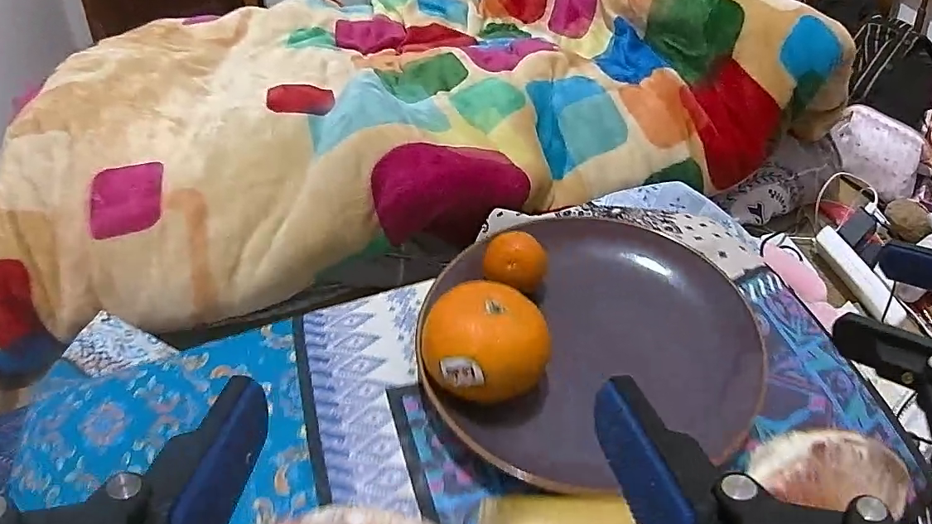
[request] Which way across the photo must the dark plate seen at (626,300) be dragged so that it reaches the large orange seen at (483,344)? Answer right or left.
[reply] left
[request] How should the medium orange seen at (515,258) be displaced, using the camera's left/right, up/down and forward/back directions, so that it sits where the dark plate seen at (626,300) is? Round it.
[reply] right by 7 cm, then down by 3 cm, then forward by 0 cm
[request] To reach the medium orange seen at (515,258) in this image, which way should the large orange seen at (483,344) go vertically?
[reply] up
